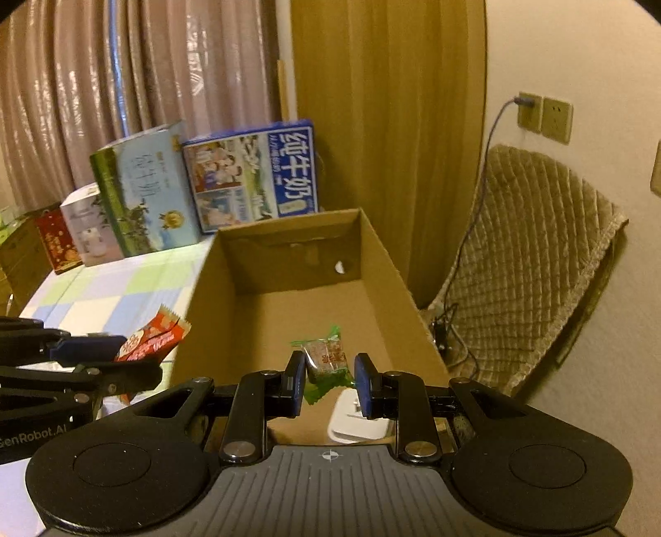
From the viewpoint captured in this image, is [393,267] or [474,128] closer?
[393,267]

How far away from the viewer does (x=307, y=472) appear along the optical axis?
0.169 ft

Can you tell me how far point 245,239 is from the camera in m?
0.44

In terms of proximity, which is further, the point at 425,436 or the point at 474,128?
the point at 474,128

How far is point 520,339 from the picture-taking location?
0.58 metres

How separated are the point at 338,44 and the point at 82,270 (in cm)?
83.2

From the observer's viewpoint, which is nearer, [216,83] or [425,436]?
[425,436]

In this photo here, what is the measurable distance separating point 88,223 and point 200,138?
0.34 meters

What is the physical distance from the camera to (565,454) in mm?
45

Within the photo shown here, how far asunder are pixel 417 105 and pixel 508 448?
2.607ft

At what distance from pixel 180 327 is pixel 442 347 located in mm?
642

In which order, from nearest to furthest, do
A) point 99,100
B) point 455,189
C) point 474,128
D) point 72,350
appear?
point 72,350
point 474,128
point 455,189
point 99,100

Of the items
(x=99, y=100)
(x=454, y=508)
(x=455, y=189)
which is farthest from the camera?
(x=99, y=100)

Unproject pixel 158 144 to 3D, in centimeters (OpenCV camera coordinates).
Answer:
(-34.2, -28.3, 50.5)

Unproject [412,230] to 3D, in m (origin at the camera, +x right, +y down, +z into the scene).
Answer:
(0.246, -0.162, 0.877)

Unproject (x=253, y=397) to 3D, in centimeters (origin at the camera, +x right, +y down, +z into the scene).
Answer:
(-2.1, 3.1, 8.1)

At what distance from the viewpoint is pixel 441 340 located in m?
0.71

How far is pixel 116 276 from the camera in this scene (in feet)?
1.91

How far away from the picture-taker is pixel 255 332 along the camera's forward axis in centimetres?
43.9

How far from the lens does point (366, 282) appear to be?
47.9 cm

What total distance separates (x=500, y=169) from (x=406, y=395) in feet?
2.36

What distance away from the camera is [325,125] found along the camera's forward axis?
0.66 m

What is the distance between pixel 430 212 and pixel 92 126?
1671 millimetres
